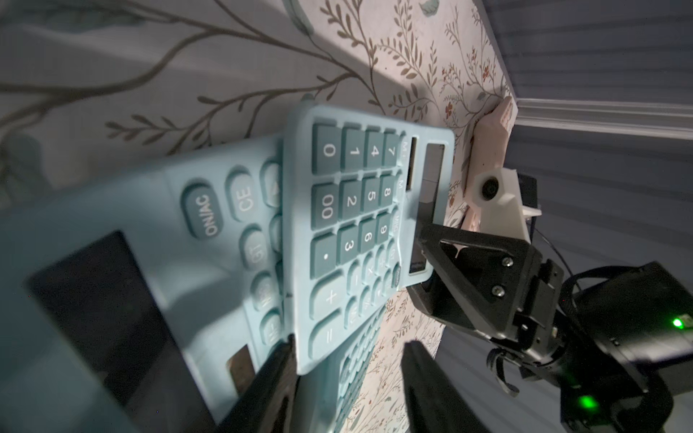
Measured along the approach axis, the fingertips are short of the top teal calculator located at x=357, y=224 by 4.6 cm.
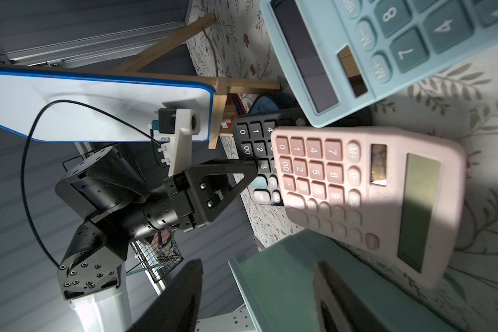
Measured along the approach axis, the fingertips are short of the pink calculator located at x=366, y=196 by 7.6 cm.
